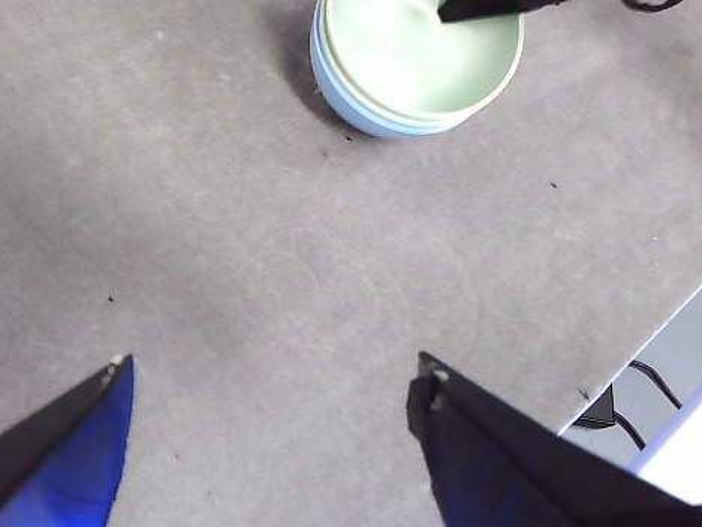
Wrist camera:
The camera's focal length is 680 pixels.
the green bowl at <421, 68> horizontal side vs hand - Right
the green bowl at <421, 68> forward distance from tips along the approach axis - 42.0 centimeters
